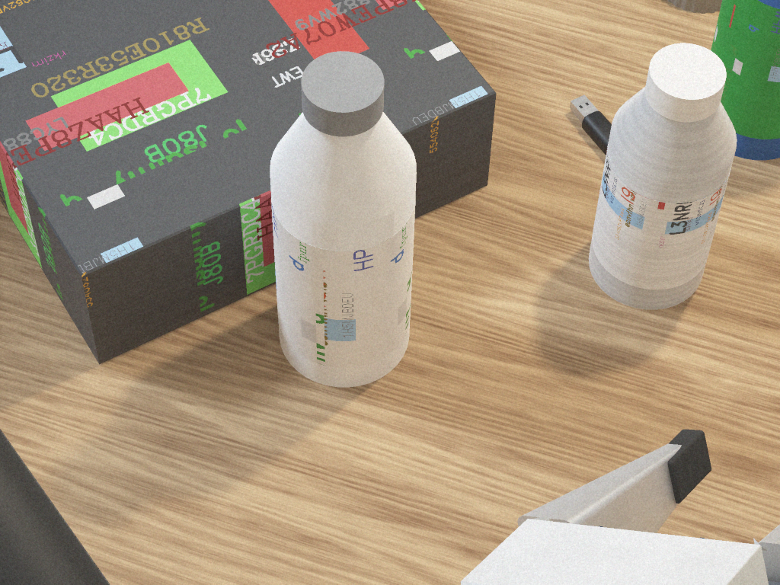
distance camera to the bottle at (343, 227):
68 cm
measured distance the bottle at (343, 227) to the surface at (247, 202):
8 cm
range the surface at (603, 230) to the surface at (206, 174):
17 cm
the surface at (109, 31) → the surface at (770, 75) length:
29 cm
the surface at (109, 31) distance from viewpoint:
80 cm
the surface at (531, 410) / the surface at (81, 222) distance:
20 cm
distance from camera to the surface at (531, 410):
76 cm
the surface at (770, 75) camera distance:
80 cm
